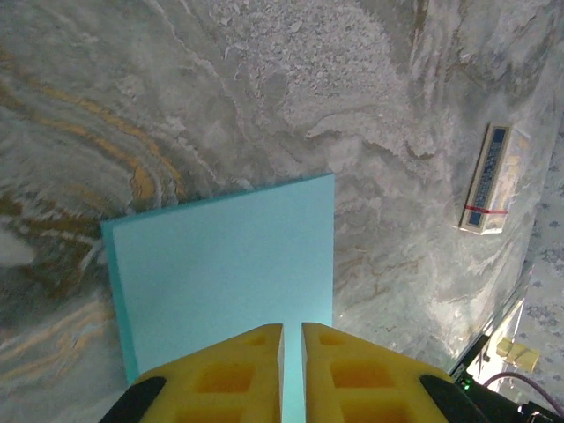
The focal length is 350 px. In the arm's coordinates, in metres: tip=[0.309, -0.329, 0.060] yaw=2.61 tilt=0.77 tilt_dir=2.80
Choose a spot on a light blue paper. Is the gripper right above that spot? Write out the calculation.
Light blue paper: at (208, 270)
Going straight down, the gripper lands at: (212, 287)
Error right in the picture ≈ 0.000 m
Error up in the picture ≈ 0.007 m
Picture right, in the arm's axes = (cos(yaw), sin(yaw)) = (cos(2.61), sin(2.61)) = (-0.862, 0.507)
Picture up, in the arm's axes = (-sin(yaw), cos(yaw)) = (-0.507, -0.862)
Move = error right × picture right + error up × picture up = 0.000 × (-0.862, 0.507) + 0.007 × (-0.507, -0.862) = (-0.004, -0.006) m
Goal = tip + move = (0.309, -0.329) + (-0.004, -0.006) = (0.305, -0.335) m
Distance to move = √((-0.004)² + (-0.006)²) = 0.007 m
Lined up (within 0.02 m)? 0.007 < 0.02, so yes
